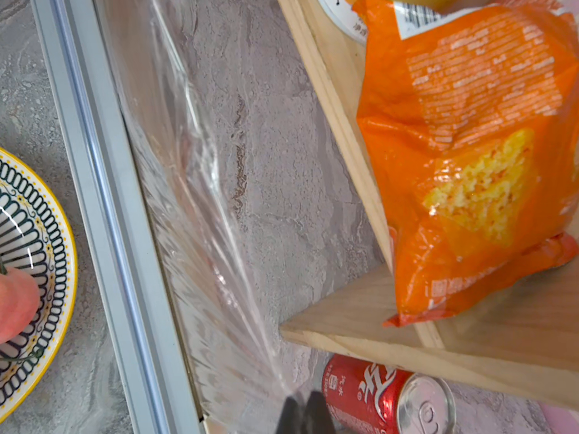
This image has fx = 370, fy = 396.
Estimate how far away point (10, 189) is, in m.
0.278
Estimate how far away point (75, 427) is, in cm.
27.8
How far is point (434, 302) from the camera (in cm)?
13.9
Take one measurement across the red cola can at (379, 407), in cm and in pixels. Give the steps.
Physical span ≈ 11.0 cm
Opposite edges: (323, 394), (454, 426)
Span in the image = √((454 - 323)² + (426 - 394)²) = 135 px
